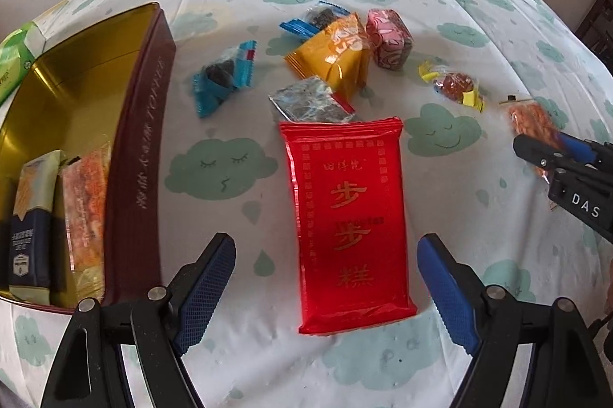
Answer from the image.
Ranking the yellow-ended candy and the silvery packet at (310, 99) by depth, the farther comes out as the yellow-ended candy.
The span of the flat red packet at (348, 212) from edge to edge is 5.2 cm.
For the gold tin versus the orange packet at (335, 57), the deeper object is the orange packet.
Of the flat red packet at (348, 212) and the blue wrapper, the shallower in depth is the flat red packet.
